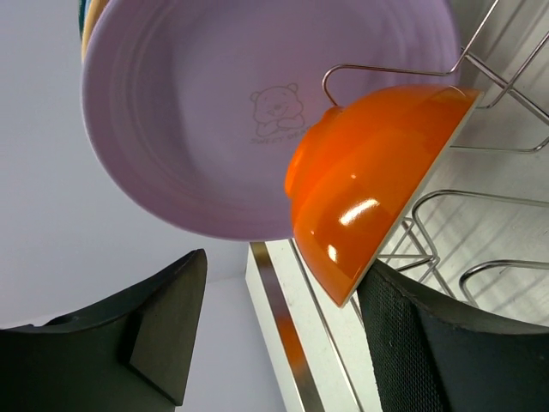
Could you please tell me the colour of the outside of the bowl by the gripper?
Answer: Bright orange
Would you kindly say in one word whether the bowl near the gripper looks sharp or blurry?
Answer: Sharp
Depth-wise, which is further back, pixel [431, 153] or the lilac plate at [207, 112]?
Answer: The lilac plate at [207, 112]
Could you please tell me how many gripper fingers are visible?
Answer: There are two gripper fingers visible.
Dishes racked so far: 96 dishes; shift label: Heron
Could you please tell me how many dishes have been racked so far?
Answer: So far, 96 dishes have been racked.
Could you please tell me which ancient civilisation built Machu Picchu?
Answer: The Inca
